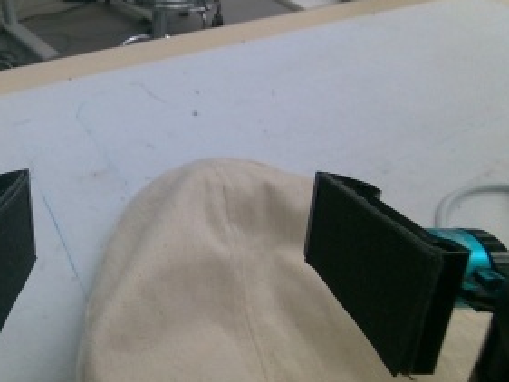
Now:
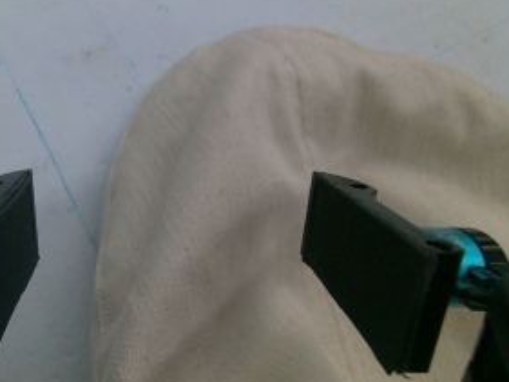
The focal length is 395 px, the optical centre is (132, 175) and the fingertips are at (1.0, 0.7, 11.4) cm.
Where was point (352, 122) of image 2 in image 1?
[264, 215]
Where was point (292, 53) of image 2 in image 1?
[221, 171]
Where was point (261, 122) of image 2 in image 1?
[198, 211]
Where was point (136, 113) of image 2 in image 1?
[124, 212]
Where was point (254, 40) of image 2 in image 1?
[201, 164]
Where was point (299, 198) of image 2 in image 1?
[224, 261]
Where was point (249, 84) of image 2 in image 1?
[191, 188]
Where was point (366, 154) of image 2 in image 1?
[279, 238]
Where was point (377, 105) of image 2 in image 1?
[279, 205]
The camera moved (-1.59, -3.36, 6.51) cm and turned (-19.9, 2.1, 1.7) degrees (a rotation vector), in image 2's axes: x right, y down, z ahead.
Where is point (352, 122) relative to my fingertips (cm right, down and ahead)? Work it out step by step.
Match in image 1: (264, 215)
Lens distortion: small
Corrected for the turn = (264, 215) rotated by (19.9, -2.1, -1.7) degrees = (250, 72)
Disparity in x = 250 - 352 = -102 px
Pixels from centre = 250 - 132 = 118 px
Depth = (focal length * move right - pixels from centre * move ahead) / disparity = (395 * (-1.59) - 118 * 6.51) / (-102) = (-628.05 - 768.18) / (-102) = -1396.23 / (-102) = 13.7 cm
Right of the camera = (x - centre x) * depth / focal length = (352 - 132) * 13.7 / 395 = 7.6 cm
Down from the camera = (y - centre y) * depth / focal length = (122 - 175) * 13.7 / 395 = -1.8 cm
Offset = (right, down, depth) - fingertips = (7.6, -1.8, 13.7) - (1.0, 0.7, 11.4) = (6.6, -2.5, 2.3) cm
Between the fingers? no
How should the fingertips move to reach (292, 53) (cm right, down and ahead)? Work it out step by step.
Match in image 1: (221, 171)
Lens distortion: small
Corrected for the turn = (221, 171) rotated by (19.9, -2.1, -1.7) degrees = (209, 25)
Disparity in x = 209 - 292 = -83 px
Pixels from centre = 209 - 132 = 77 px
Depth = (focal length * move right - pixels from centre * move ahead) / disparity = (395 * (-1.59) - 77 * 6.51) / (-83) = (-628.05 - 501.27) / (-83) = -1129.32 / (-83) = 13.6 cm
Right of the camera = (x - centre x) * depth / focal length = (292 - 132) * 13.6 / 395 = 5.5 cm
Down from the camera = (y - centre y) * depth / focal length = (53 - 175) * 13.6 / 395 = -4.2 cm
Offset = (right, down, depth) - fingertips = (5.5, -4.2, 13.6) - (1.0, 0.7, 11.4) = (4.5, -4.9, 2.2) cm
Between the fingers? no
